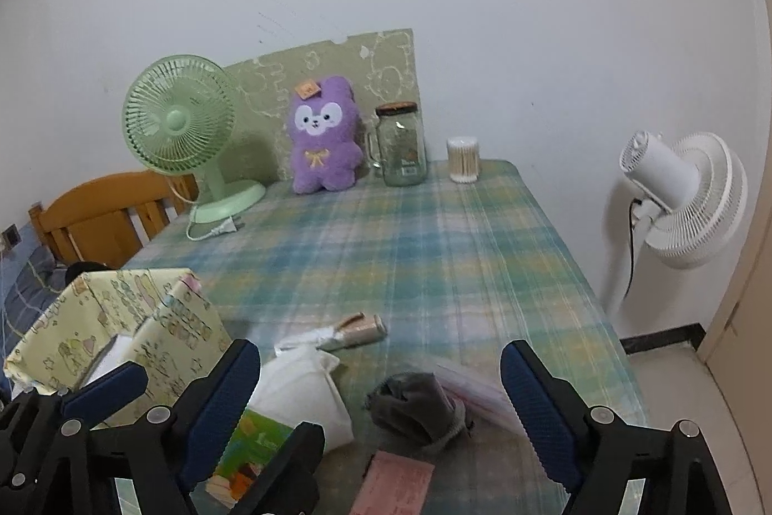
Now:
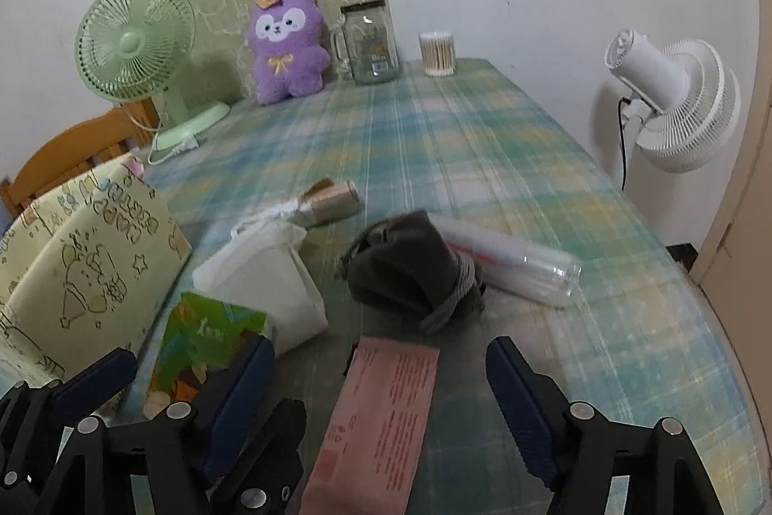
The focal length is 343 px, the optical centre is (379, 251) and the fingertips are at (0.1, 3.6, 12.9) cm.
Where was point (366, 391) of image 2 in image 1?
[379, 491]
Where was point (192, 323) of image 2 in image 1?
[252, 434]
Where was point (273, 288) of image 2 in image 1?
[313, 408]
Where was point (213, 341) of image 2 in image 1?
[269, 450]
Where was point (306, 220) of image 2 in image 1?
[338, 344]
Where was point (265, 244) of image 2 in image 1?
[306, 369]
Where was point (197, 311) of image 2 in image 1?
[256, 426]
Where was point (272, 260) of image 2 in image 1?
[312, 384]
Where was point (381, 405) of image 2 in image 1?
[388, 502]
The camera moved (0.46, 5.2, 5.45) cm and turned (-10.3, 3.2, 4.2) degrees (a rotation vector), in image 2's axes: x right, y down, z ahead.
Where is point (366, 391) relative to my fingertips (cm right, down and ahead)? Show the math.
Match in image 1: (379, 491)
Lens distortion: too large to triangulate
Depth by eye ≈ 14.0 cm
Right of the camera ≈ -0.6 cm
Down from the camera ≈ 6.0 cm
From the fingertips = (right, down, depth) - fingertips = (-0.6, 6.0, 14.0) - (0.1, 3.6, 12.9) = (-0.7, 2.4, 1.1) cm
Between the fingers? no
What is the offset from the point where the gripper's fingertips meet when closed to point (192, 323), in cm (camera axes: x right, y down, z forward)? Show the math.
Match in image 1: (252, 434)
Lens distortion: large, but it has little effect on this depth
Without the rotation = (252, 434) rotated by (10.3, -3.2, -4.2) degrees = (251, 373)
Shift in x = 251 - 192 = 59 px
Pixels from centre = 251 - 379 = -128 px
Depth = (focal length × move right - pixels from centre × move ahead) / shift = (343 × 0.46 - (-128) × 5.45) / 59 = (157.78 - (-697.6)) / 59 = 855.38 / 59 = 14.5 cm
Right of the camera ≈ -9.0 cm
Down from the camera ≈ 3.4 cm
From the fingertips = (right, down, depth) - fingertips = (-9.0, 3.4, 14.5) - (0.1, 3.6, 12.9) = (-9.1, -0.2, 1.6) cm
Between the fingers? no
